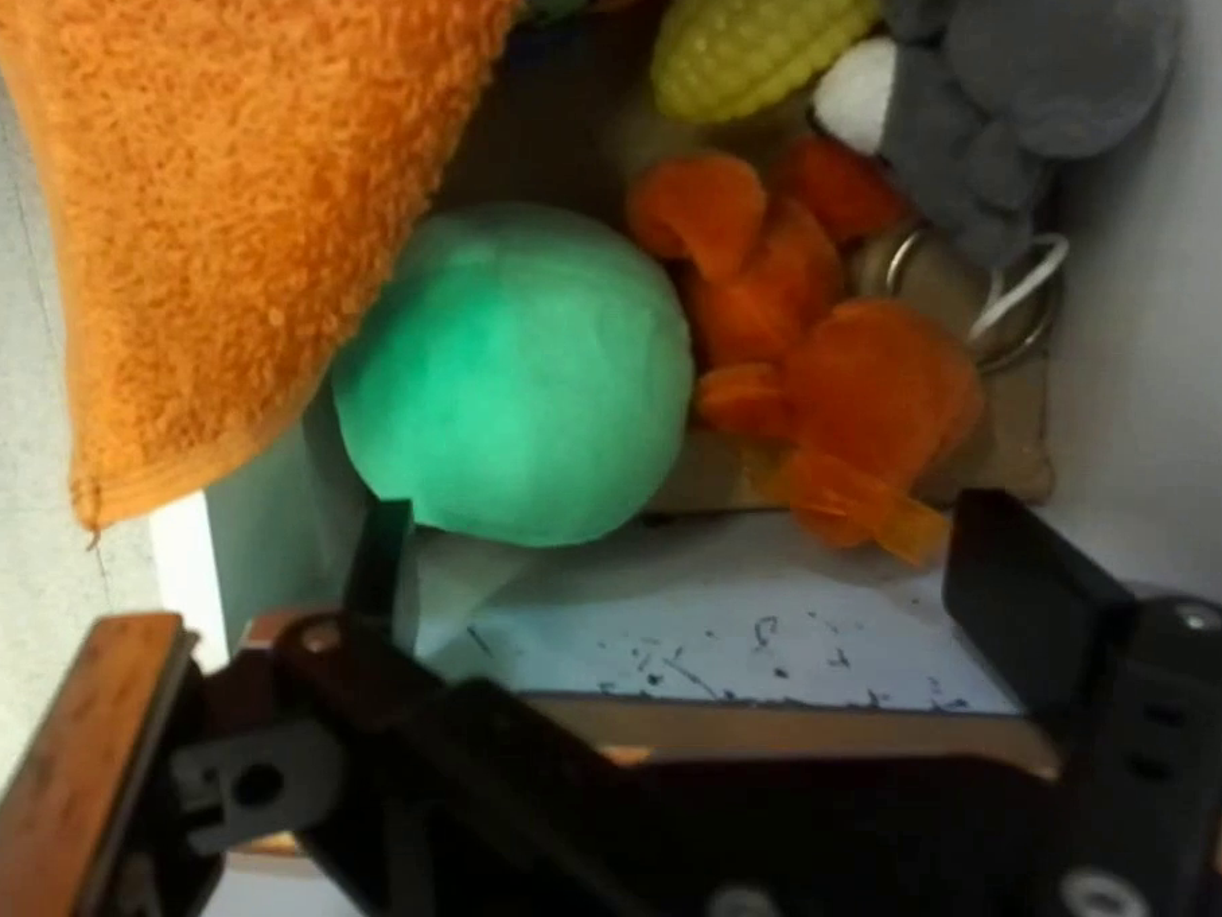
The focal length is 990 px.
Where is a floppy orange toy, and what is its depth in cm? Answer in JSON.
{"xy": [876, 365], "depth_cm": 17.1}
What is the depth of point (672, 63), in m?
0.19
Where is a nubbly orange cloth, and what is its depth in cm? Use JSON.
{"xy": [224, 190], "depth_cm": 13.3}
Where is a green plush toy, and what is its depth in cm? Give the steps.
Position in the image: (513, 373)
Endpoints: (435, 526), (616, 231)
Size in pixels = sqrt((616 - 435)**2 + (526 - 231)**2) = 346 px
Real size ~ 6.3 cm
Depth = focal length * real size / size in pixels = 990 * 6.3 / 346 = 18.0 cm
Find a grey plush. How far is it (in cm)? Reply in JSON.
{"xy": [1063, 55], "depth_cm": 15.0}
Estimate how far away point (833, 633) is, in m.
0.16
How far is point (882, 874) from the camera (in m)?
0.08
